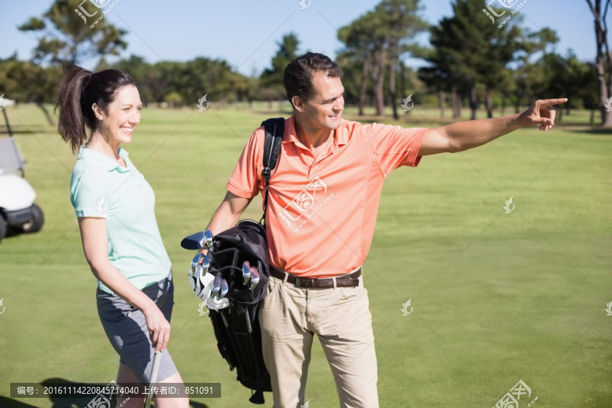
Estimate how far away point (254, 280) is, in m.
2.43
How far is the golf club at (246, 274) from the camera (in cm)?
240.6
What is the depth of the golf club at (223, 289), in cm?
245.7
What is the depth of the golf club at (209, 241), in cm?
252.0
